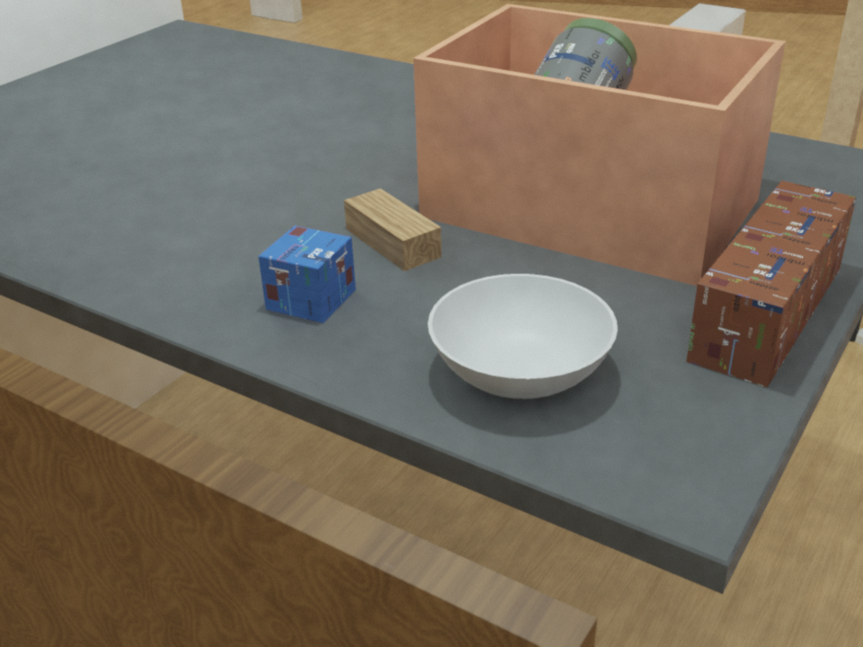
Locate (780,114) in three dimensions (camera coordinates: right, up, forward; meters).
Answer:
(1.031, 0.617, 2.919)

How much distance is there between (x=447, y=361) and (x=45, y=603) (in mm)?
331

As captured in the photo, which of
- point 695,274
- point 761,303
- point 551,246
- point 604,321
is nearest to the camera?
point 761,303

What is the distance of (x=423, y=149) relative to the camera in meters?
0.99

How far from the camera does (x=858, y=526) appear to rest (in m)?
1.54

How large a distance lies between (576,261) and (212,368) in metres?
0.36

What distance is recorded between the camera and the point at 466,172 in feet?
3.21

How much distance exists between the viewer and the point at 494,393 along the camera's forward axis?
0.75 meters

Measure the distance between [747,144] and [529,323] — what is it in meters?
0.28

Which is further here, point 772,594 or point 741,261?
point 772,594

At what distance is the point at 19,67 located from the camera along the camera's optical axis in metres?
1.43

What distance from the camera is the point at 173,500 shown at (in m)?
0.41

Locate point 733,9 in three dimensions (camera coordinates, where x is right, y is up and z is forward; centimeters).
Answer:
(85.9, 89.2, 280.6)

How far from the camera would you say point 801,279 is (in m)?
0.77

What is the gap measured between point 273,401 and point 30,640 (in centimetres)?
27.9

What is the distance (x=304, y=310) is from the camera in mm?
875

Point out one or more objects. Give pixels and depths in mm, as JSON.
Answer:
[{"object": "bowl", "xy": [522, 333], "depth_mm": 838}, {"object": "box", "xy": [769, 282], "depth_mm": 766}]

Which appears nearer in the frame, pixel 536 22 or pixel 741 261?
pixel 741 261
